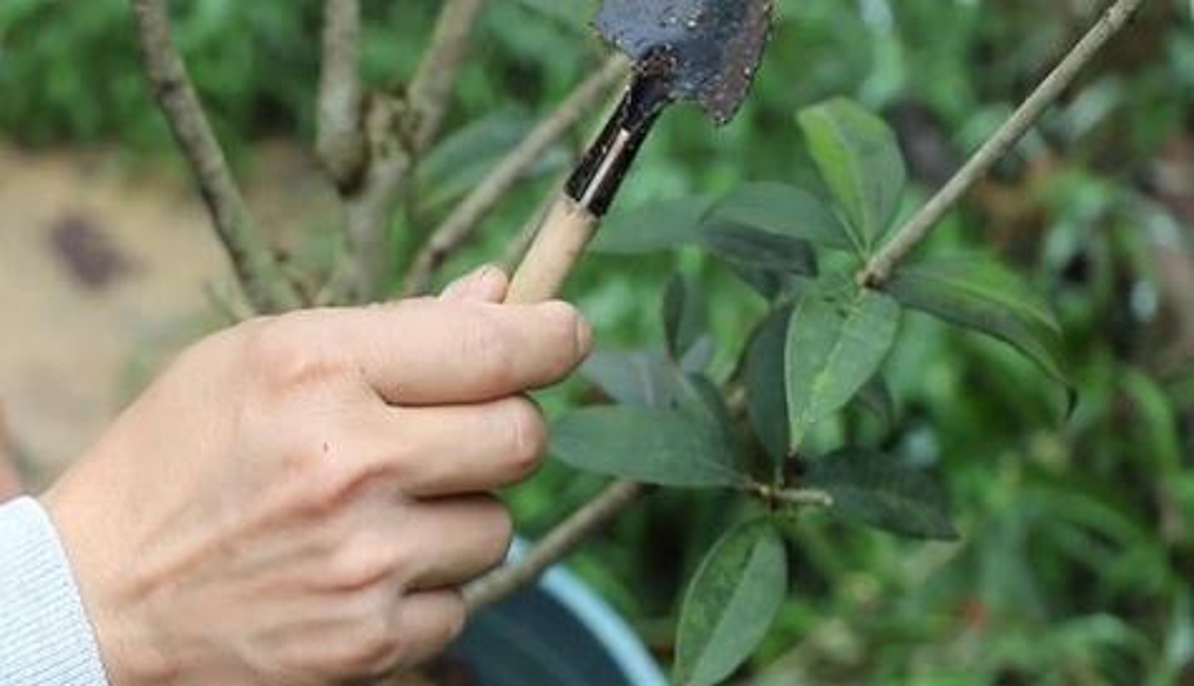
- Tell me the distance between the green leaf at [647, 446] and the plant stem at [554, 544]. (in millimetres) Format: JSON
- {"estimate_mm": 88}
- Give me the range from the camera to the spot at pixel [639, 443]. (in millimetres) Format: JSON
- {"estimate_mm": 831}
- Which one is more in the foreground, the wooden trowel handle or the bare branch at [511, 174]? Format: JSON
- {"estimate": "wooden trowel handle"}
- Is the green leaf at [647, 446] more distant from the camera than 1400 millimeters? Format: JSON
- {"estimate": false}
